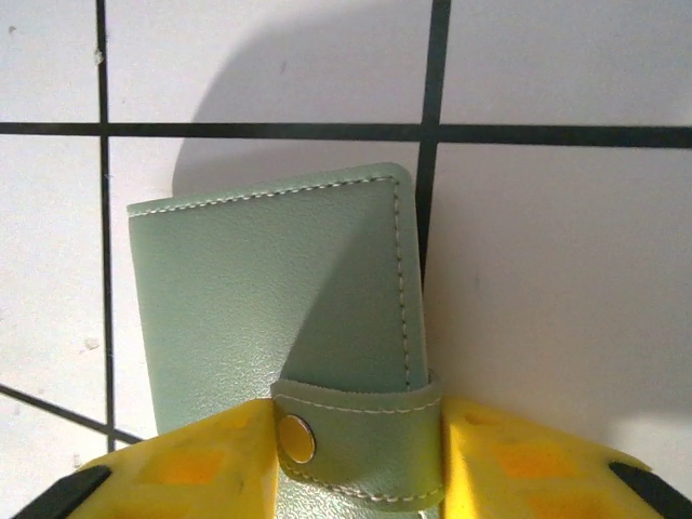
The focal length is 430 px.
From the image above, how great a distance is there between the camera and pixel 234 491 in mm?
61

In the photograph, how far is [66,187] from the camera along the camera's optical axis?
5.47 inches

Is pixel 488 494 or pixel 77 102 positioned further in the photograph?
pixel 77 102

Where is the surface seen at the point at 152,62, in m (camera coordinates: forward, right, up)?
(0.118, -0.054, 0.056)

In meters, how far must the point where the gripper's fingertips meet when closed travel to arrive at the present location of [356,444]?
0.013

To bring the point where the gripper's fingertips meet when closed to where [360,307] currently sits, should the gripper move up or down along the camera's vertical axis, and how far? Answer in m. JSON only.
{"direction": "up", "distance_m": 0.026}

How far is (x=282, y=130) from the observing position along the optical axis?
0.105 meters

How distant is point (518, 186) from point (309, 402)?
0.060 metres

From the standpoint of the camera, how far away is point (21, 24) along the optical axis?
137 mm

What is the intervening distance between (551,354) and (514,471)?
0.029 metres

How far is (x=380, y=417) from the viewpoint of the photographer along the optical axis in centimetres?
7.7

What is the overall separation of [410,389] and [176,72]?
10.2 centimetres

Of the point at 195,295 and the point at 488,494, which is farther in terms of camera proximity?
the point at 195,295

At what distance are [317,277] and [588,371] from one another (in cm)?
5.8

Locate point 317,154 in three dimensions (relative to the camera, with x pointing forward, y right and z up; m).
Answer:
(0.102, -0.007, 0.026)

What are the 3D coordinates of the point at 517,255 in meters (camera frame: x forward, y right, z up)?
(0.088, 0.035, 0.002)

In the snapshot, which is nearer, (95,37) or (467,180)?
(467,180)

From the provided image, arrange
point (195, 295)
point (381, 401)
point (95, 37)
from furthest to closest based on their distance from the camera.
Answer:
point (95, 37) > point (195, 295) > point (381, 401)

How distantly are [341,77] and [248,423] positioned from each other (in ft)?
0.251

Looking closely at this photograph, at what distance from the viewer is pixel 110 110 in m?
0.127

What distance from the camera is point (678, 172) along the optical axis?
75 mm

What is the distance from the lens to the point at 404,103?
9.3 cm

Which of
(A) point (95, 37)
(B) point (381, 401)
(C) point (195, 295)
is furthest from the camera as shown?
(A) point (95, 37)

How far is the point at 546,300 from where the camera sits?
0.087m

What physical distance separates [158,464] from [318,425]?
0.095ft

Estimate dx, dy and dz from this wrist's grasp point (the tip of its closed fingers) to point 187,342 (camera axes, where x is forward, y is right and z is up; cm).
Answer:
(1.1, -4.1, 1.5)

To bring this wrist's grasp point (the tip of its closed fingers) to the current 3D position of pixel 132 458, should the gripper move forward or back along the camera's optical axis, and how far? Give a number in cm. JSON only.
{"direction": "back", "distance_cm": 2.7}
